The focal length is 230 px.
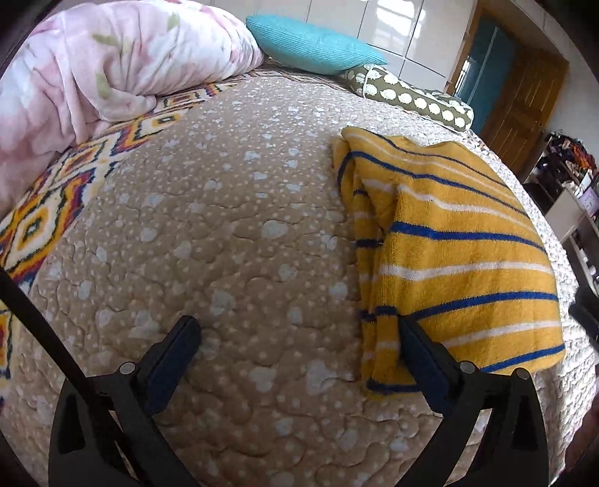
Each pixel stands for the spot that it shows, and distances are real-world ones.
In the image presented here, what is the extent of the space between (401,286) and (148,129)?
1.110 ft

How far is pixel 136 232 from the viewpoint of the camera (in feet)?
0.42

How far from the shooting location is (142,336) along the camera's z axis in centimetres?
9.3

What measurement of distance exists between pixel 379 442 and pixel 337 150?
233 millimetres

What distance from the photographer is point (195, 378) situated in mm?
88

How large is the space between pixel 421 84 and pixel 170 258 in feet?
7.42

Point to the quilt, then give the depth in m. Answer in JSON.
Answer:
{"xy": [224, 244], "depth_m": 0.137}

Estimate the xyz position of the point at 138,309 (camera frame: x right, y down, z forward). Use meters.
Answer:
(-0.086, 0.031, 0.100)

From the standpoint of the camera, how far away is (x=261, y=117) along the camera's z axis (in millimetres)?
273

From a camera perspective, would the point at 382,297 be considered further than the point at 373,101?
No

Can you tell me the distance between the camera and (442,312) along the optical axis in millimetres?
92

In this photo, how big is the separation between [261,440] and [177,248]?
11.5 cm

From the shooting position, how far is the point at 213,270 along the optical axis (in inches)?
4.90

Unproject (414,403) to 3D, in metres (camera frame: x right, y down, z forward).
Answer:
(0.063, 0.082, 0.094)

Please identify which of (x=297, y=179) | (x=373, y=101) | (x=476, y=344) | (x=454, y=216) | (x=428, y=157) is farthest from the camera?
(x=373, y=101)

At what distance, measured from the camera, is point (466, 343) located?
3.24 inches

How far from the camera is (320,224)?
0.534 feet

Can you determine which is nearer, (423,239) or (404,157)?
(423,239)
